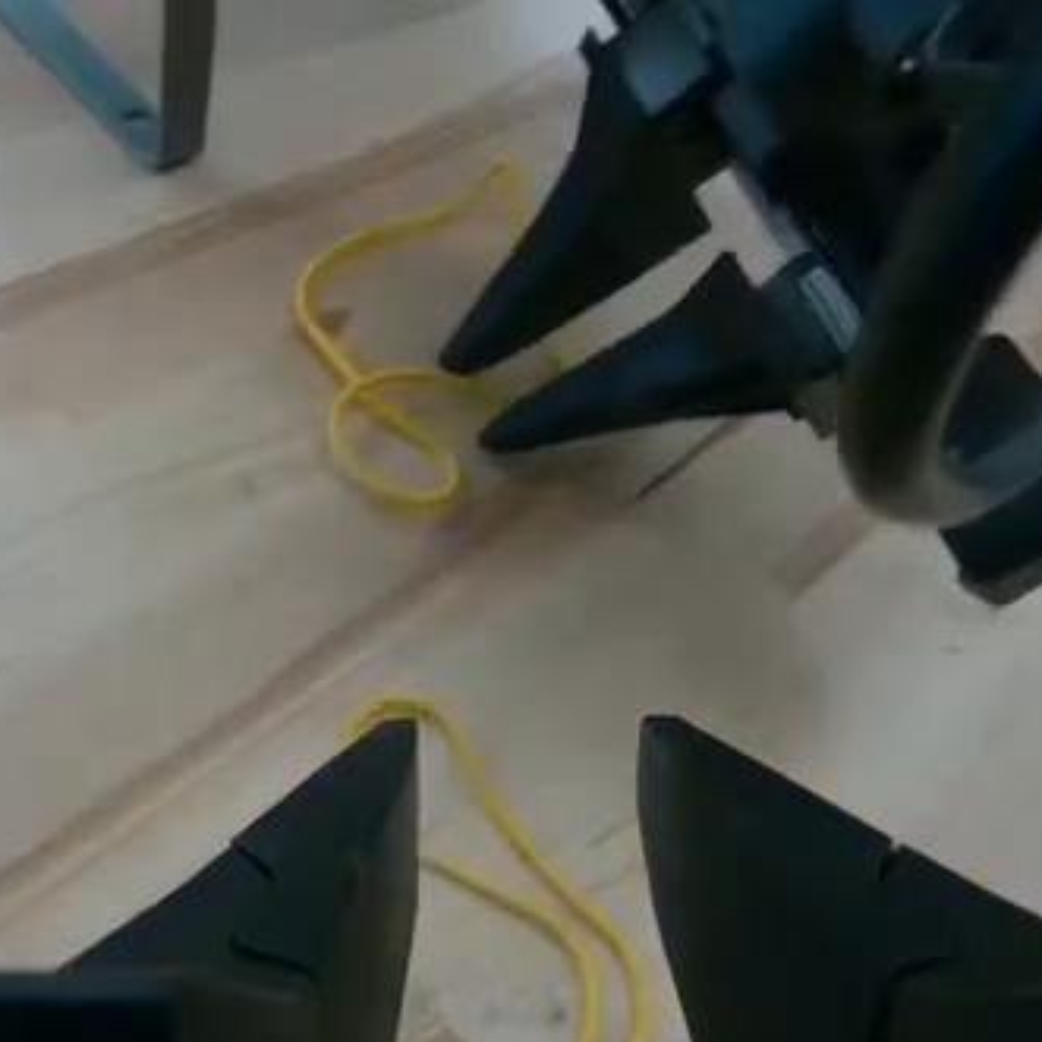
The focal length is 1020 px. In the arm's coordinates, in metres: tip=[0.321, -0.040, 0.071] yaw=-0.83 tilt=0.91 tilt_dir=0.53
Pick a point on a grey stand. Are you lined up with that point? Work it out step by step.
Grey stand: at (158, 127)
Where the gripper would land, going straight down: (374, 928)
Offset right in the image ≈ -0.064 m
Offset up in the image ≈ 0.191 m
Image right, in the arm's axes = (cos(yaw), sin(yaw)) = (cos(-0.83), sin(-0.83)) = (0.675, -0.738)
Image up, in the arm's axes = (-sin(yaw), cos(yaw)) = (0.738, 0.675)
Move = offset right · image right + offset up · image up = -0.064 · (0.675, -0.738) + 0.191 · (0.738, 0.675) = (0.098, 0.176) m
Target = tip + move = (0.321, -0.040) + (0.098, 0.176) = (0.419, 0.136) m
Length of the move = √(0.098² + 0.176²) = 0.201 m
Lined up (within 0.02 m)? 0.201 ≥ 0.02, so no
